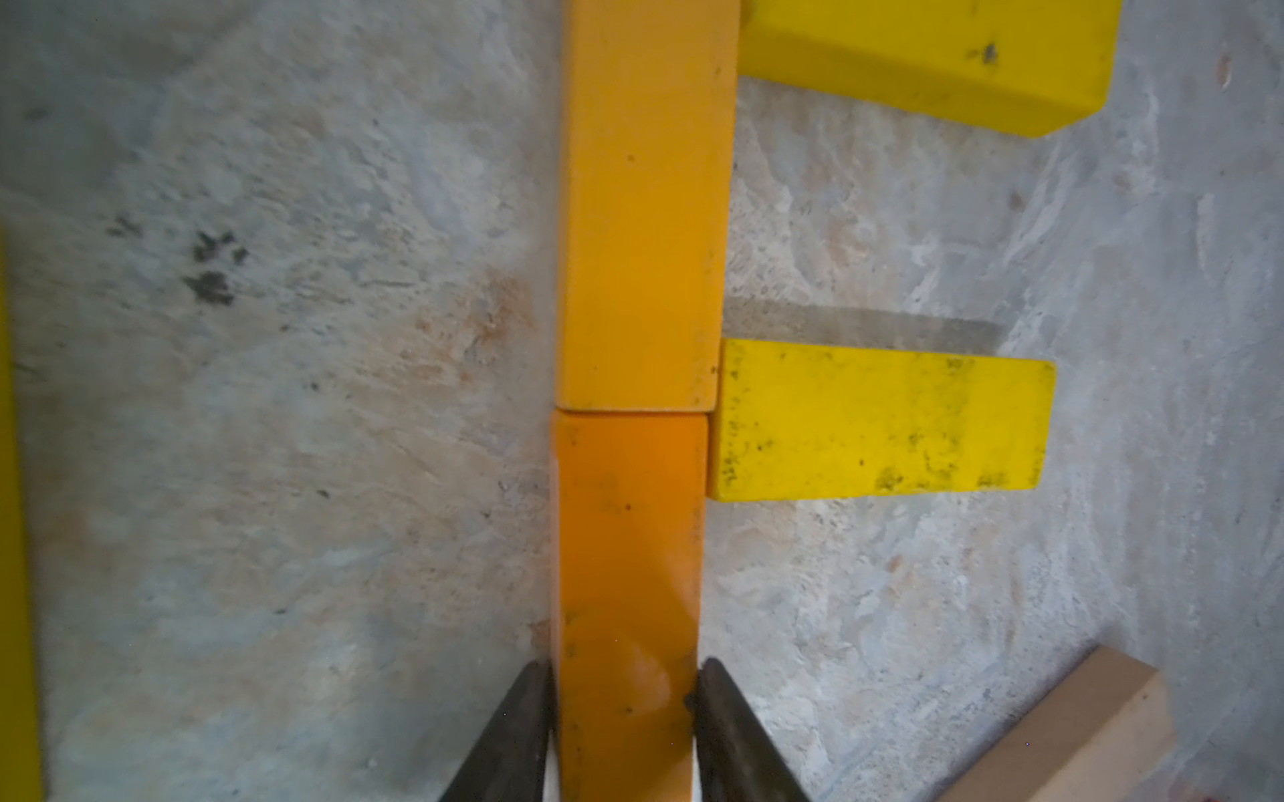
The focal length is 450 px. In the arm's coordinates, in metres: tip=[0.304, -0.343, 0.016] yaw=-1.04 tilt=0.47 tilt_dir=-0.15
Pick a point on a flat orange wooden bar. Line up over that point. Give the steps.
Flat orange wooden bar: at (630, 557)
Going straight down, the gripper lands at: (623, 673)
Gap right in the picture ≈ -0.003 m
Gap up in the picture ≈ 0.029 m
Picture right, in the arm's axes = (cos(yaw), sin(yaw)) = (cos(-1.04), sin(-1.04)) = (0.506, -0.862)
Picture up, in the arm's axes = (-sin(yaw), cos(yaw)) = (0.862, 0.506)
Move = gap right * picture right + gap up * picture up = -0.003 * (0.506, -0.862) + 0.029 * (0.862, 0.506) = (0.023, 0.017) m
Target = tip + move = (0.304, -0.343) + (0.023, 0.017) = (0.327, -0.326) m
Length of the move = sqrt(0.023^2 + 0.017^2) = 0.029 m
Lined up to begin with (within 0.02 m)? 0.029 >= 0.02, so no
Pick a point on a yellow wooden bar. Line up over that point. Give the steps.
Yellow wooden bar: at (881, 428)
Going straight down, the gripper lands at: (623, 673)
Gap right in the picture ≈ 0.053 m
Gap up in the picture ≈ 0.048 m
Picture right, in the arm's axes = (cos(yaw), sin(yaw)) = (cos(-1.04), sin(-1.04)) = (0.506, -0.862)
Picture up, in the arm's axes = (-sin(yaw), cos(yaw)) = (0.862, 0.506)
Move = gap right * picture right + gap up * picture up = 0.053 * (0.506, -0.862) + 0.048 * (0.862, 0.506) = (0.068, -0.021) m
Target = tip + move = (0.304, -0.343) + (0.068, -0.021) = (0.372, -0.364) m
Length of the move = sqrt(0.068^2 + (-0.021)^2) = 0.071 m
Lined up to begin with (within 0.02 m)? 0.071 >= 0.02, so no
